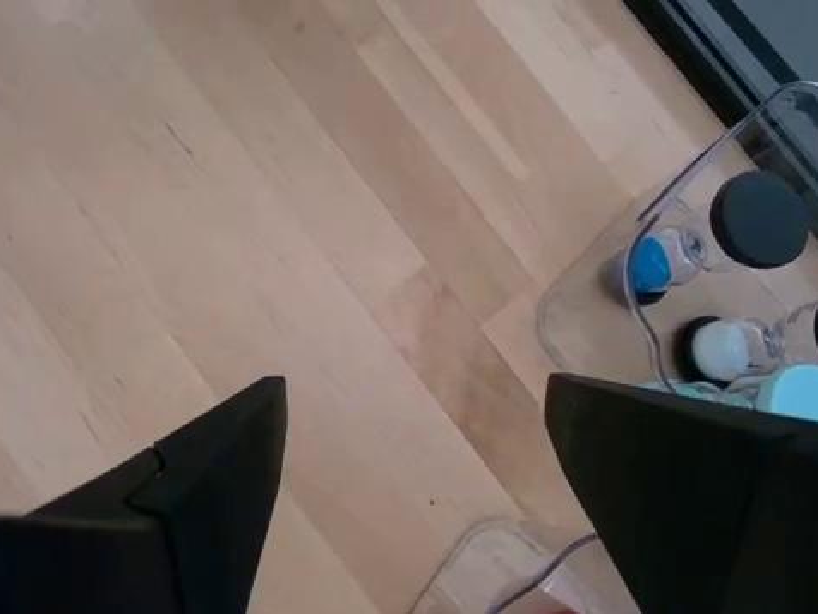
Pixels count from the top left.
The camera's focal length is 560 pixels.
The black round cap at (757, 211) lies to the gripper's right.
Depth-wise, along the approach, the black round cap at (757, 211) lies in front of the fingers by 158 mm.
